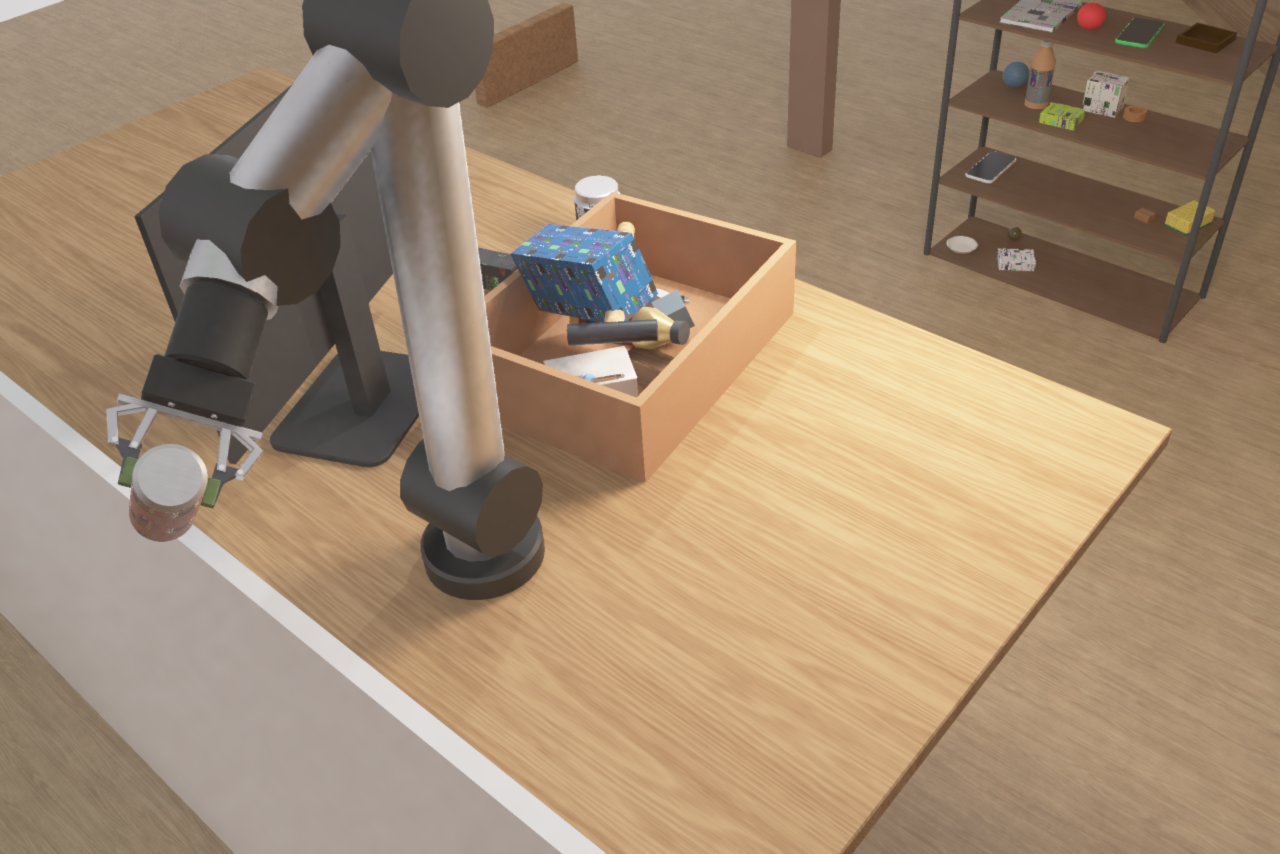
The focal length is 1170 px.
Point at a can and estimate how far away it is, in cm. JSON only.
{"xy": [166, 492], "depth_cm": 87.5}
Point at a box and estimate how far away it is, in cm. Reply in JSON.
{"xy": [584, 272], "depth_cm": 143.9}
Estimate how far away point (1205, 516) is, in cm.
248.4
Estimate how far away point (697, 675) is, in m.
1.19
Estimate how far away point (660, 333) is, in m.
1.50
